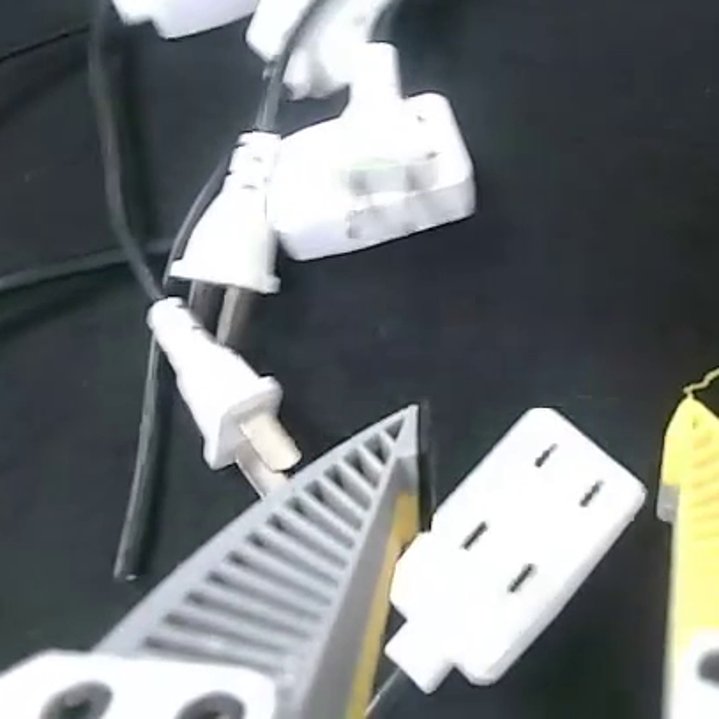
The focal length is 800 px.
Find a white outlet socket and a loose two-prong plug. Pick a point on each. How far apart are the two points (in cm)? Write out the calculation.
White outlet socket: pixel (518, 569), depth ≈ 15.6 cm
Loose two-prong plug: pixel (218, 401), depth ≈ 17.2 cm
Offset in the image plane ≈ 7.0 cm
Depth offset = 17.2 − 15.6 = 1.6 cm
Total distance = √(offset in the image plane² + depth offset²) = √(7.0² + 1.6²) = 7.2 cm
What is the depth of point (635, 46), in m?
0.242
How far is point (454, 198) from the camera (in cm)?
20.0
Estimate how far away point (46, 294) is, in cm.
19.9
